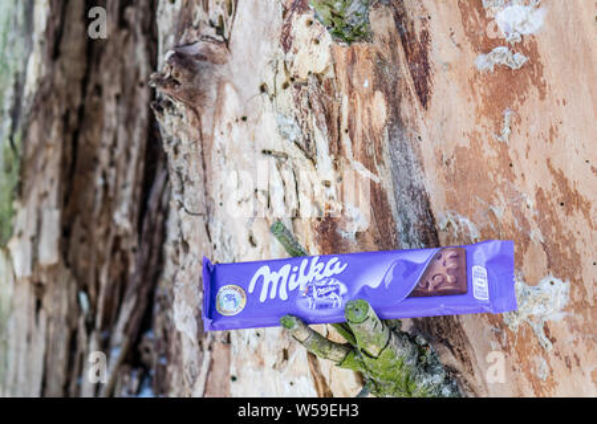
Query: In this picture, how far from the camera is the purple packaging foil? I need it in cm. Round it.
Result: 51 cm.
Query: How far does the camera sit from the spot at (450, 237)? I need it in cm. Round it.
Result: 53 cm.
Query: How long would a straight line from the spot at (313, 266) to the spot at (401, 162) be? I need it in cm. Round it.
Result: 7 cm.
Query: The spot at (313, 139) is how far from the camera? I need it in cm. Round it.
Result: 55 cm.
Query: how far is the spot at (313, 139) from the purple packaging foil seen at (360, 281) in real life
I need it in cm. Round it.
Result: 9 cm.
